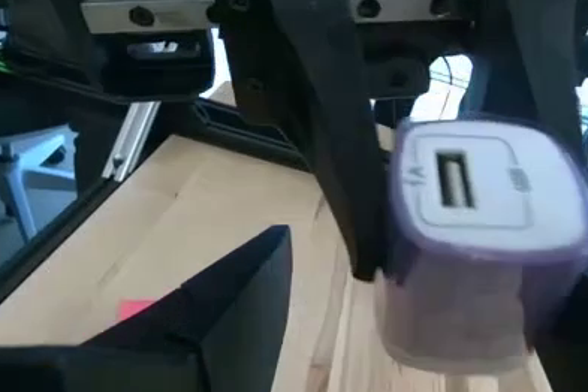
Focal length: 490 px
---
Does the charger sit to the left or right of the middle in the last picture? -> right
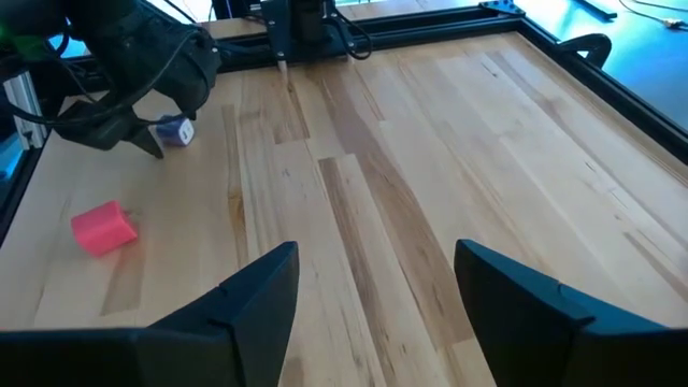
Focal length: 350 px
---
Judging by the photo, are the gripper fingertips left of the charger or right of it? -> right
